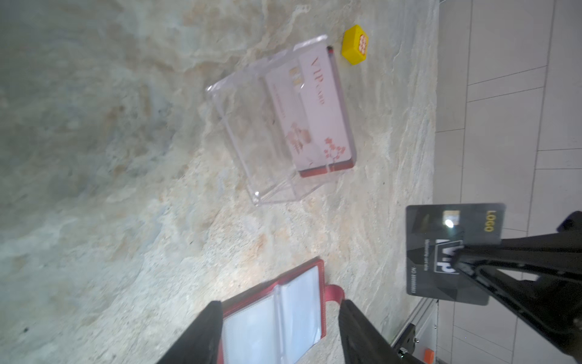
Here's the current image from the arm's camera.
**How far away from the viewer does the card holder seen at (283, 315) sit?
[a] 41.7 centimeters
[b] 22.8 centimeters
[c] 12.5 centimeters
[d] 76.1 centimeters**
b

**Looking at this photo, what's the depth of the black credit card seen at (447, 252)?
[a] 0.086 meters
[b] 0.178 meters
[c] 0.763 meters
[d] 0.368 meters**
b

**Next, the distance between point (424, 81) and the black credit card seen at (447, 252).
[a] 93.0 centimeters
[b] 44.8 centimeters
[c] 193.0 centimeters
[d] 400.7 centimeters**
b

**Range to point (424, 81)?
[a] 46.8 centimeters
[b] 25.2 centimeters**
a

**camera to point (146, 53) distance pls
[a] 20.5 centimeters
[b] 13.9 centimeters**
b

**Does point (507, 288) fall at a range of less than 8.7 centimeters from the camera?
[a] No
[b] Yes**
a

